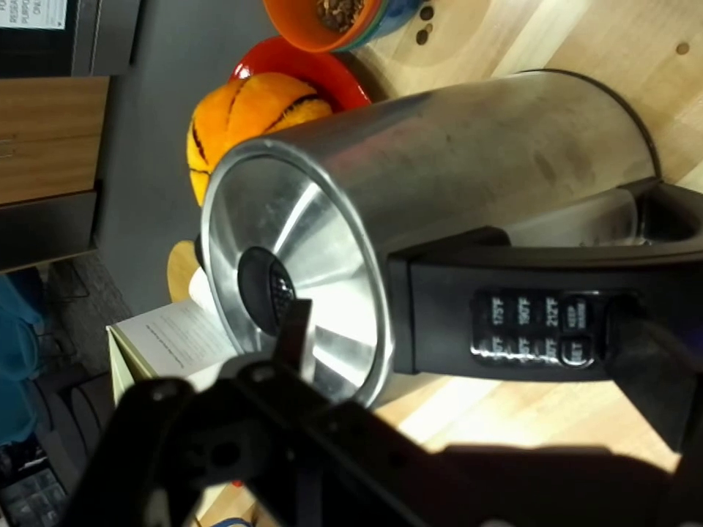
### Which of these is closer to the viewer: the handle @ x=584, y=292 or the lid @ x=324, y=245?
the handle

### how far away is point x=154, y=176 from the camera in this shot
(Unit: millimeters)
3194mm

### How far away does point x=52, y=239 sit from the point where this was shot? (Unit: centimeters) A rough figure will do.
394cm

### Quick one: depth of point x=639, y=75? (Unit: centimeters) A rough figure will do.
31cm

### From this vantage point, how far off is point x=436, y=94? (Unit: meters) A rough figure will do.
0.26m

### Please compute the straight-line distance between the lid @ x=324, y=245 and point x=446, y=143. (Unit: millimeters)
68mm

